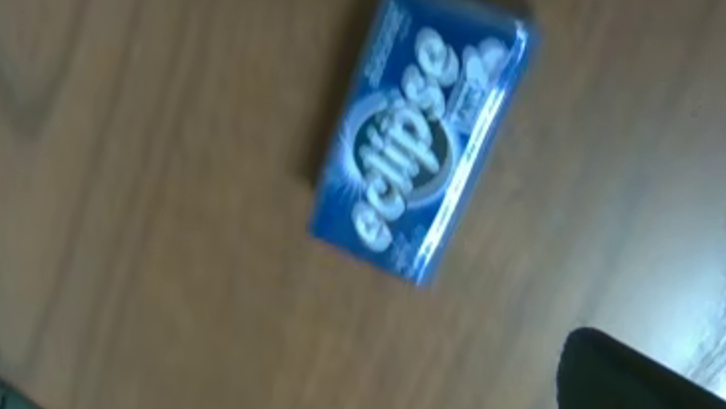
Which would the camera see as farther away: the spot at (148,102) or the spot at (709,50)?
spot at (148,102)

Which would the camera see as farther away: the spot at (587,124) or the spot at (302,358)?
spot at (302,358)

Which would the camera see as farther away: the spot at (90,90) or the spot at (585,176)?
spot at (90,90)

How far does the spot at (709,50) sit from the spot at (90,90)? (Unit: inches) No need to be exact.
7

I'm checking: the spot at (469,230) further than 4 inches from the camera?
yes

